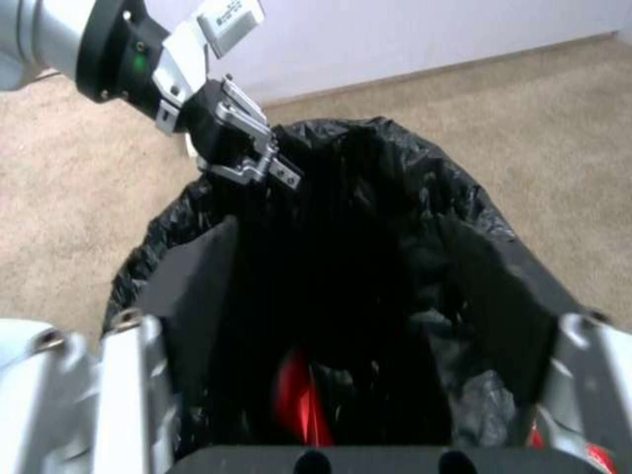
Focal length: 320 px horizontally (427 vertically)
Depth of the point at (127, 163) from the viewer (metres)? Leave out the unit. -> 0.902
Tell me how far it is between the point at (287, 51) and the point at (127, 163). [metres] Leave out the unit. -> 0.517
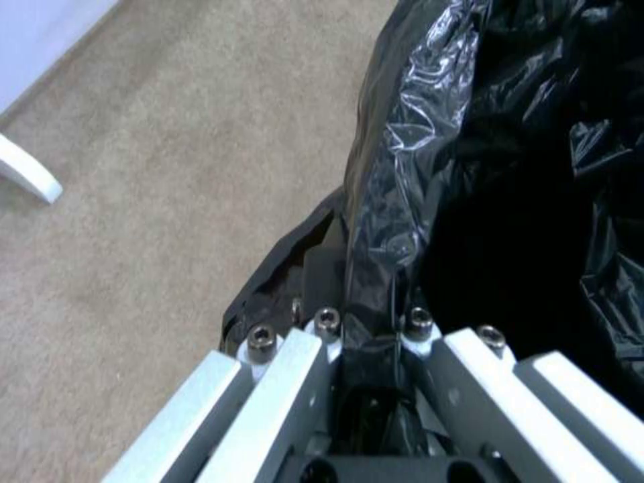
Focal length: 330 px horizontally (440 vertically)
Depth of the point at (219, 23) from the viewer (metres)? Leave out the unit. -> 0.703
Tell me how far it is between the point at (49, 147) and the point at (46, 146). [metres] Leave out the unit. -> 0.004
